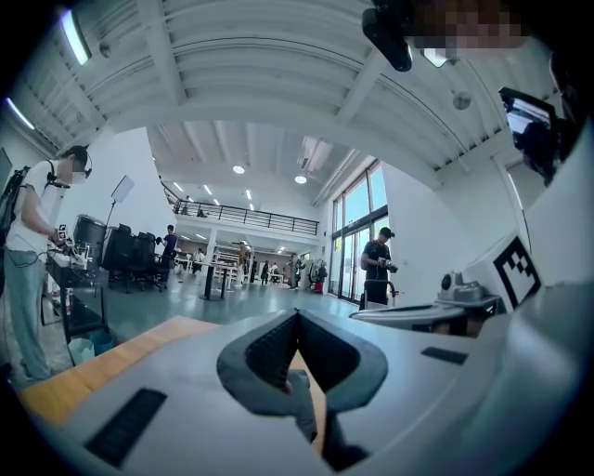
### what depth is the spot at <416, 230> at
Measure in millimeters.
2174

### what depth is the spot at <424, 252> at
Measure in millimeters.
1948

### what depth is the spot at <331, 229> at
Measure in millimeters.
6168

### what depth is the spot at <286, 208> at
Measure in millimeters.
6648

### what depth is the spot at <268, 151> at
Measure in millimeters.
5235

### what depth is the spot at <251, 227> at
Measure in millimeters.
6300

